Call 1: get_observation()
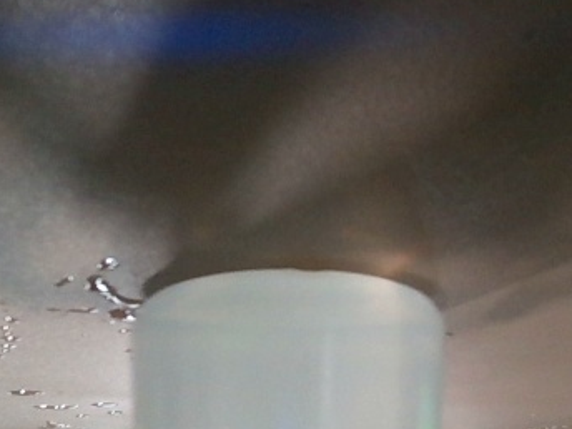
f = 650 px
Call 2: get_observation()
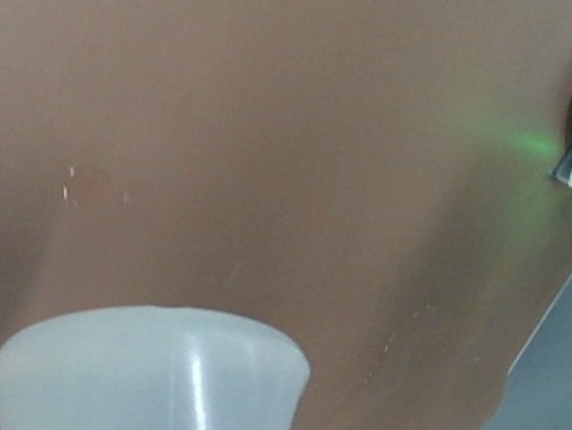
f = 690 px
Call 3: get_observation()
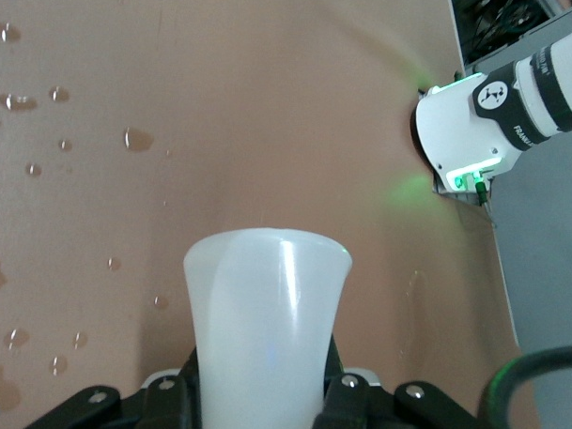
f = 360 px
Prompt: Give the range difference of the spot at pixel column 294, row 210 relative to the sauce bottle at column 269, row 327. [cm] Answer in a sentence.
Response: The extra depth of the spot at pixel column 294, row 210 over the sauce bottle at column 269, row 327 is 24.6 centimeters.

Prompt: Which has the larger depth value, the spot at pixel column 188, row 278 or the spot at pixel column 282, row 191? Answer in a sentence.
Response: From the camera's viewpoint, the farther of the spot at pixel column 188, row 278 and the spot at pixel column 282, row 191 is the spot at pixel column 282, row 191.

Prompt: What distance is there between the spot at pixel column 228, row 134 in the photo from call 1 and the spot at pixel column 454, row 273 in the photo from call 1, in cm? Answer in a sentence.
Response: A straight line from the spot at pixel column 228, row 134 in the photo from call 1 to the spot at pixel column 454, row 273 in the photo from call 1 would be 6.8 centimeters long.

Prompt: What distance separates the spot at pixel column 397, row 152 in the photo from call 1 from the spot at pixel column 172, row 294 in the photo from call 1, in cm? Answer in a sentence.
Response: The distance of the spot at pixel column 397, row 152 in the photo from call 1 from the spot at pixel column 172, row 294 in the photo from call 1 is about 6.9 centimeters.

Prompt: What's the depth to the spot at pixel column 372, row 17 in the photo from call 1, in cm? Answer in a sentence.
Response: From the lens, the spot at pixel column 372, row 17 in the photo from call 1 is about 6.0 centimeters away.

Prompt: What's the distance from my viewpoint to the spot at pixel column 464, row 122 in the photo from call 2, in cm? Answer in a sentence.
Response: Looking through the camera, the spot at pixel column 464, row 122 in the photo from call 2 is about 48.8 centimeters away.

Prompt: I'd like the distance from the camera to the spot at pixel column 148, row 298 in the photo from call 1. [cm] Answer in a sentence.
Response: The spot at pixel column 148, row 298 in the photo from call 1 lies at roughly 14.3 centimeters from the camera.

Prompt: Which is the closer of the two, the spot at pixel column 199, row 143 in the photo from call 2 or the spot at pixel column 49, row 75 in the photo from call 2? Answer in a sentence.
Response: The nearer to the camera, of the spot at pixel column 199, row 143 in the photo from call 2 and the spot at pixel column 49, row 75 in the photo from call 2, is the spot at pixel column 49, row 75 in the photo from call 2.

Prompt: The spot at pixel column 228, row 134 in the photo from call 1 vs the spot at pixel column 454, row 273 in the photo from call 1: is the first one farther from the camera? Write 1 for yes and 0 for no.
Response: 0

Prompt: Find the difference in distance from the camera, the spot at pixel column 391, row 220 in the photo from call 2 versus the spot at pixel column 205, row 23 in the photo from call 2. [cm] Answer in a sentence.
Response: Depth-wise, the spot at pixel column 391, row 220 in the photo from call 2 exceeds the spot at pixel column 205, row 23 in the photo from call 2 by 18.3 centimeters.

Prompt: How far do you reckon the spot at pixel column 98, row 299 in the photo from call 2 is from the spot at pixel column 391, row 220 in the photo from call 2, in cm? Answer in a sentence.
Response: The direct distance between the spot at pixel column 98, row 299 in the photo from call 2 and the spot at pixel column 391, row 220 in the photo from call 2 works out to 22.6 centimeters.

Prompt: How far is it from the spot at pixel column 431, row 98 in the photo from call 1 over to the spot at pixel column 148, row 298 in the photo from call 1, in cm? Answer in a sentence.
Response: The 3D distance between the spot at pixel column 431, row 98 in the photo from call 1 and the spot at pixel column 148, row 298 in the photo from call 1 comes to 9.0 centimeters.

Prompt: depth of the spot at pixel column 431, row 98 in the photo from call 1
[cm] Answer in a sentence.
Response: The range from the camera to the spot at pixel column 431, row 98 in the photo from call 1 is 7.2 centimeters.

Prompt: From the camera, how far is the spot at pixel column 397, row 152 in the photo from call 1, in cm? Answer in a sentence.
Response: The spot at pixel column 397, row 152 in the photo from call 1 sits 8.4 centimeters from the camera.

